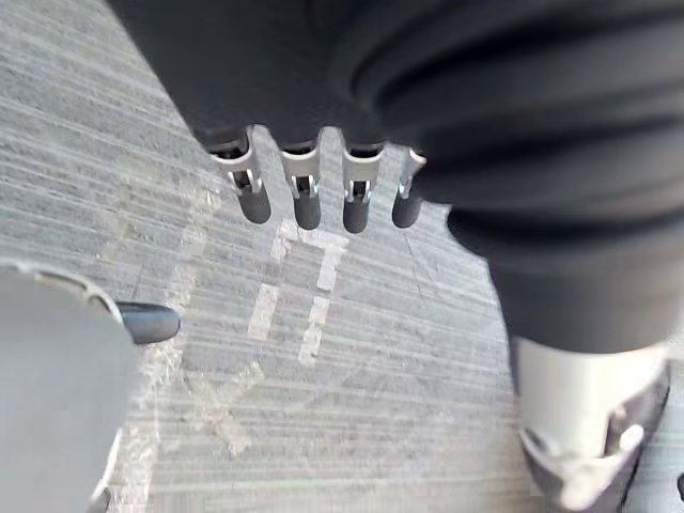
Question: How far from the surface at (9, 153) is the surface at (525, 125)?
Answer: approx. 68.6 centimetres

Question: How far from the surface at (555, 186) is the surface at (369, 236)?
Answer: approx. 68.6 centimetres

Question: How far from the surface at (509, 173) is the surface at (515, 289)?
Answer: approx. 4.8 centimetres

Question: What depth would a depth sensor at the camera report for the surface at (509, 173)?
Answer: approx. 7.8 centimetres

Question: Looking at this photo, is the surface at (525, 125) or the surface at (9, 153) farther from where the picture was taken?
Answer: the surface at (9, 153)

